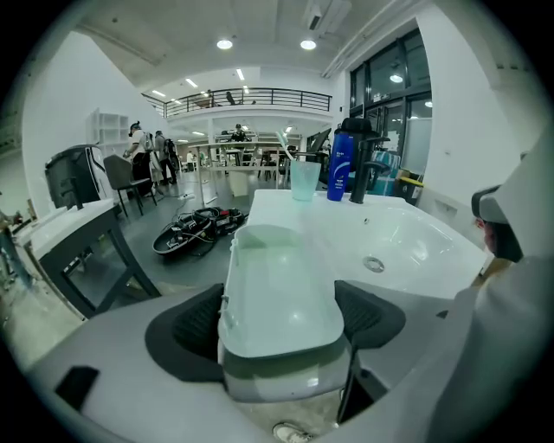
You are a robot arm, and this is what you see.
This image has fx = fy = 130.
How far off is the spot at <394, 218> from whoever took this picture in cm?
Roughly 27.9 centimetres
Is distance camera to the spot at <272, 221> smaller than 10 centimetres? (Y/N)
N
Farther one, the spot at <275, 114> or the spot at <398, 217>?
The spot at <275, 114>
